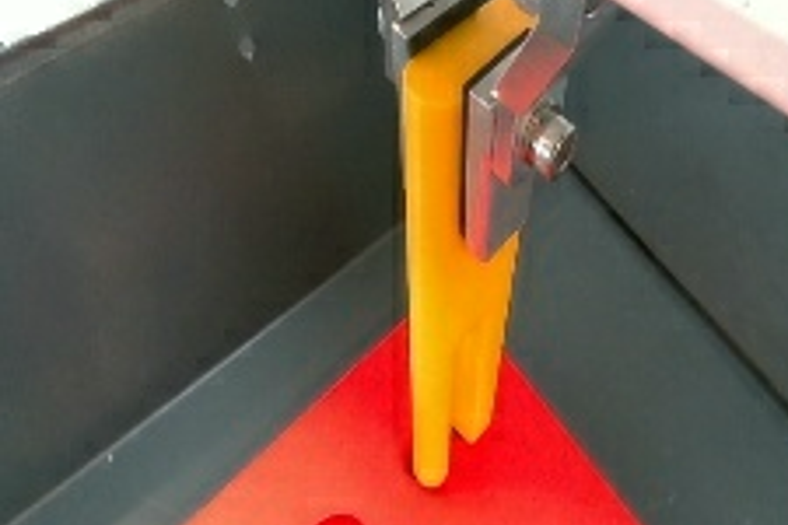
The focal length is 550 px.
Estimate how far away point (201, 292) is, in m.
0.293
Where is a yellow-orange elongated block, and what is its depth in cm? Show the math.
Pixel: (460, 302)
Edge pixels: (440, 485), (469, 17)
Size in the image = sqrt((469 - 440)**2 + (485 - 17)**2) = 469 px
Physical size ~ 14.9 cm
Depth = focal length * physical size / size in the image = 550 * 14.9 / 469 = 17.5 cm
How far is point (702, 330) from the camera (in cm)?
32.9
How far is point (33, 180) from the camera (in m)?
0.225
